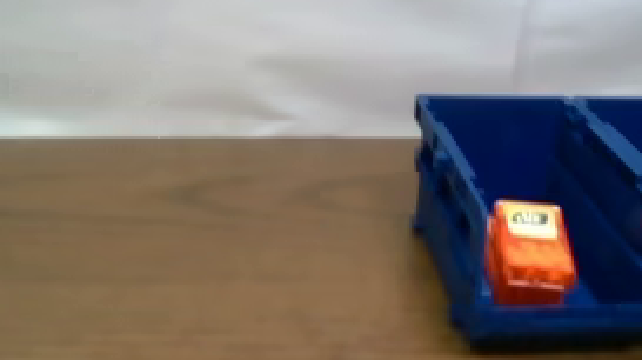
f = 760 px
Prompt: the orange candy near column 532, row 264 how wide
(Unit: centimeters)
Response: approximately 4.1 cm

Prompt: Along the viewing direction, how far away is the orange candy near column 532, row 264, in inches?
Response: approximately 14.9 in

